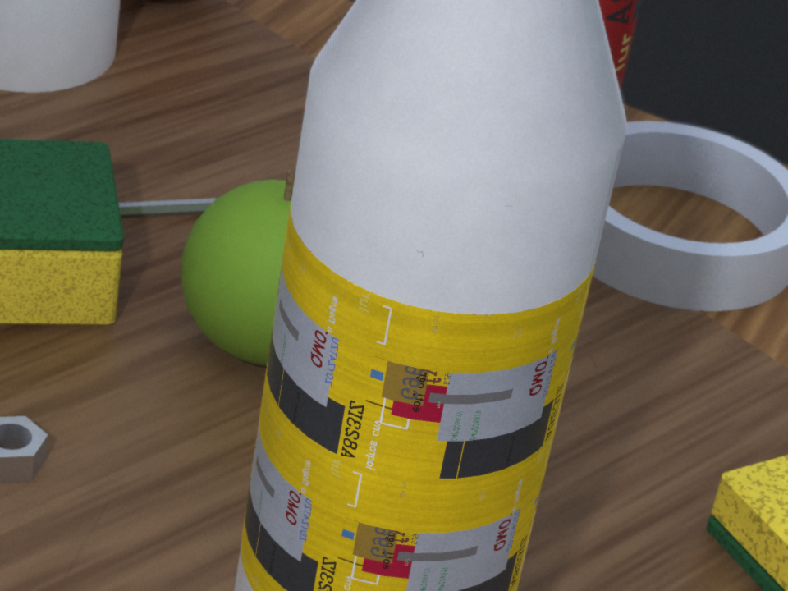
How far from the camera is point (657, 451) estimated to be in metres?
0.75

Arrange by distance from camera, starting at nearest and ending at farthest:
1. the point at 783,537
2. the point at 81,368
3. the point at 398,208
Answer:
the point at 398,208, the point at 783,537, the point at 81,368

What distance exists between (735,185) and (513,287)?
0.37m

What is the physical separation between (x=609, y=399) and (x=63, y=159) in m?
0.20

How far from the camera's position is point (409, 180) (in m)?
0.51

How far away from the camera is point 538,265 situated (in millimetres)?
528

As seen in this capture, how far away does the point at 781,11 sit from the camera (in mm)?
2470

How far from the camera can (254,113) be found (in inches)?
34.96

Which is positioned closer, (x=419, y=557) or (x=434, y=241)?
(x=434, y=241)

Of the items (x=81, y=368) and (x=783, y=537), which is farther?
(x=81, y=368)

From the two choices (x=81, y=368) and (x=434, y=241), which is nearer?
(x=434, y=241)

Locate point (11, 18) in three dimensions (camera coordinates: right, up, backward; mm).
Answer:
(-144, 104, -857)

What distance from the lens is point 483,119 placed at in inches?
19.91

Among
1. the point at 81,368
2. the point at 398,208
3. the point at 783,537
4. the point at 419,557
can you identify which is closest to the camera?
the point at 398,208

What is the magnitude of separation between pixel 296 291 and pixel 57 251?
0.675 feet

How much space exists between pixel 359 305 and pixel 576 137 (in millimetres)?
65

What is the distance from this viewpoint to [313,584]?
583 mm

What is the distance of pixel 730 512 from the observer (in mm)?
704

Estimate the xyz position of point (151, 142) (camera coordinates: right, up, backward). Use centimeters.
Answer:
(-9.1, 5.8, -85.9)

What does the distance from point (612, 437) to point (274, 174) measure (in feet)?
0.59

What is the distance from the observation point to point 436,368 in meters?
0.54

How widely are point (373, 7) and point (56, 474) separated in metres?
0.23

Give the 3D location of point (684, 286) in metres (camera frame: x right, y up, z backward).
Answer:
(0.104, 0.003, -0.814)
